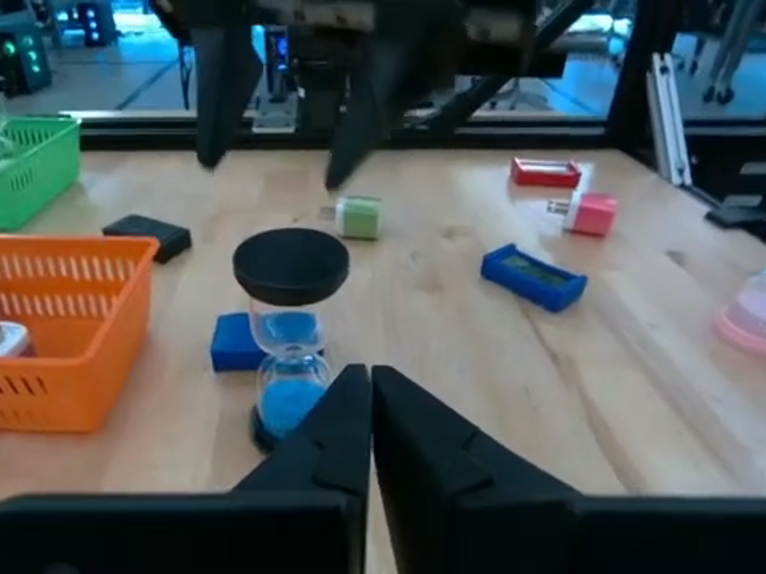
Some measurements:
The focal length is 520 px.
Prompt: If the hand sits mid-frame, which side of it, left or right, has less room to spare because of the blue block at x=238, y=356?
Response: Left.

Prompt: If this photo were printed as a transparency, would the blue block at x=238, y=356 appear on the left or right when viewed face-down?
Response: Right.

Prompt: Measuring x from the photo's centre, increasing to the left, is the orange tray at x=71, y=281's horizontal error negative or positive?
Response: Positive.

